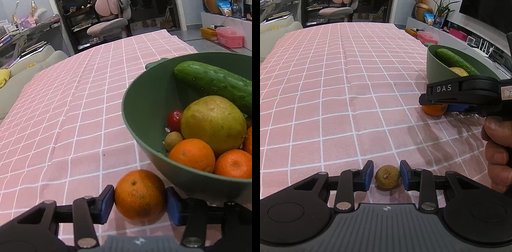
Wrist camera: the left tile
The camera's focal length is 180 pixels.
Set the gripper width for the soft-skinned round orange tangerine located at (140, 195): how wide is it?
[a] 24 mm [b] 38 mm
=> b
